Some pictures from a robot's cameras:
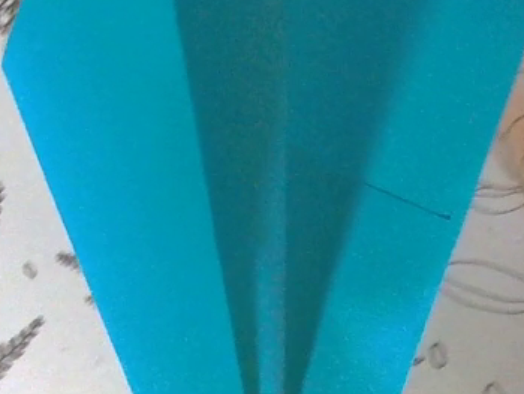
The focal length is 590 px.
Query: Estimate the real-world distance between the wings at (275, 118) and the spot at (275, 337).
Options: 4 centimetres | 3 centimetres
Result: 4 centimetres
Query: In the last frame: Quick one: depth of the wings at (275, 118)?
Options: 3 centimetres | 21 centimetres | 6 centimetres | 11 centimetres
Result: 11 centimetres
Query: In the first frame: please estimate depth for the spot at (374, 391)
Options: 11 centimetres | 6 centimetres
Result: 11 centimetres
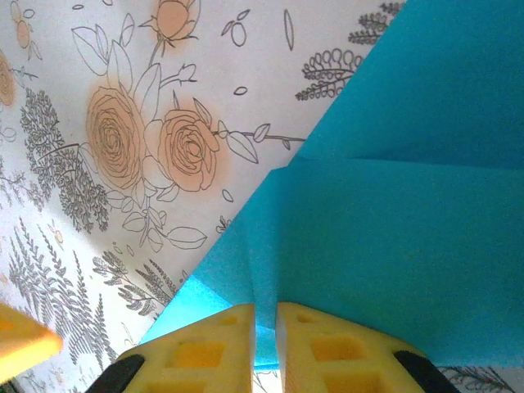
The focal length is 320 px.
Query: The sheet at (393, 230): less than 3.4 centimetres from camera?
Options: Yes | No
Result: No
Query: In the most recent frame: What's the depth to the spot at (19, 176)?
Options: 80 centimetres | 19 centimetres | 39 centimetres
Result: 19 centimetres
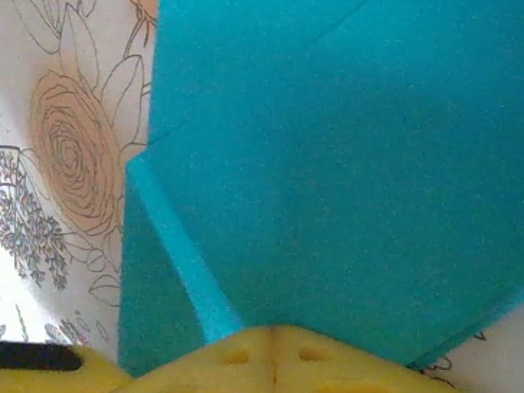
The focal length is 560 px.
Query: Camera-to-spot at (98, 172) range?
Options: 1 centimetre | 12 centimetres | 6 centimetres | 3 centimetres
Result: 12 centimetres
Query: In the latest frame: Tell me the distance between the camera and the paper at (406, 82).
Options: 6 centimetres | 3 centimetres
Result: 6 centimetres
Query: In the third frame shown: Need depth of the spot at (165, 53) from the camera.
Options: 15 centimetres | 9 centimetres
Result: 9 centimetres
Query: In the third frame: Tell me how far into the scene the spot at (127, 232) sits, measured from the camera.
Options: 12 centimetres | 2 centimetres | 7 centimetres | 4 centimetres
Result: 12 centimetres
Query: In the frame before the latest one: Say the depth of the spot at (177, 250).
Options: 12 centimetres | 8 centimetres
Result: 12 centimetres
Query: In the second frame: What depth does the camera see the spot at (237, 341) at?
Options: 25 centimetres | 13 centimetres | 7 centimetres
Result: 7 centimetres
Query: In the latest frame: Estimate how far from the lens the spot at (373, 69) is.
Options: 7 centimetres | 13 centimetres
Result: 7 centimetres
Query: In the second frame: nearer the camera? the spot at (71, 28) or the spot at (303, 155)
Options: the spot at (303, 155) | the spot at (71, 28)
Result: the spot at (303, 155)
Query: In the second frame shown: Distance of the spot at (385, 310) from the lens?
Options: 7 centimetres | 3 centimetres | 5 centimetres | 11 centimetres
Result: 7 centimetres
